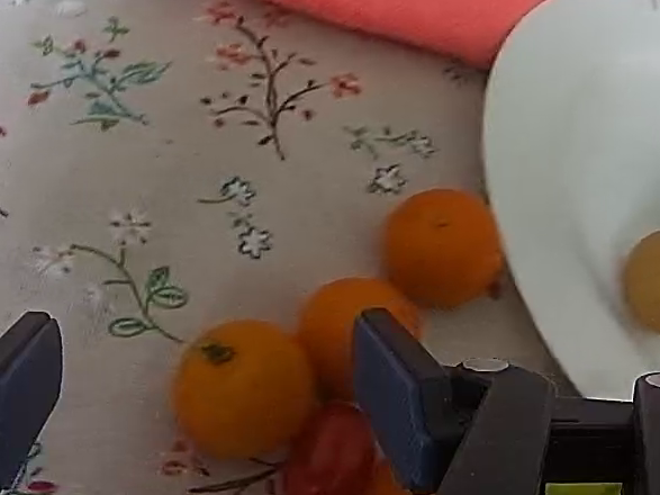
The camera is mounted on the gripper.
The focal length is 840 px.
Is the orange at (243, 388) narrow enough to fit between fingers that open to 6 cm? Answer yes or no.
Yes.
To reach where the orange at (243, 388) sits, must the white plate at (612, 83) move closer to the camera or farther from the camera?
closer
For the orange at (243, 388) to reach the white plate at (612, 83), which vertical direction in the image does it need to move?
up
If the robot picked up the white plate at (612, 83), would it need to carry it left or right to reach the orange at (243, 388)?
left
